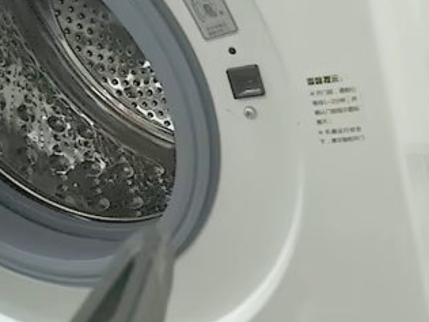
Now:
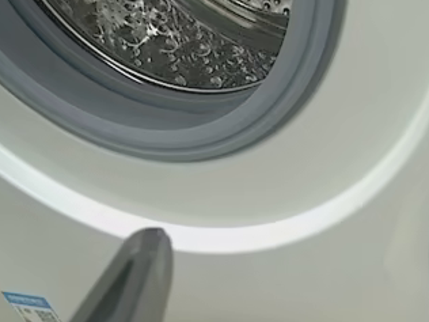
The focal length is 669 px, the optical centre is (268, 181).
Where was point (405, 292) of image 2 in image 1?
out of view
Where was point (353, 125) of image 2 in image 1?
[236, 254]
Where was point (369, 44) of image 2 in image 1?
[241, 190]
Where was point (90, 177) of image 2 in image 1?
[16, 300]
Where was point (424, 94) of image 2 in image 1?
[287, 230]
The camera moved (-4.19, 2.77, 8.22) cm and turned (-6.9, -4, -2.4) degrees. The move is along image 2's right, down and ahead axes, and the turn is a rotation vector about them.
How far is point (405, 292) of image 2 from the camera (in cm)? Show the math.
Match in image 1: out of view, so can't triangulate
Estimated depth ≈ 46.3 cm
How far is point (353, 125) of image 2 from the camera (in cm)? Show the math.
Match in image 1: (236, 254)
Lens distortion: small
Without the rotation = (236, 254) rotated by (6.9, 4, 2.4) degrees = (281, 173)
Disparity in x = 281 - 353 = -72 px
Pixels from centre = 281 - 268 = 13 px
Depth = (focal length * move right - pixels from centre * move ahead) / disparity = (669 * (-4.19) - 13 * 8.22) / (-72) = (-2803.11 - 106.86) / (-72) = -2909.97 / (-72) = 40.4 cm
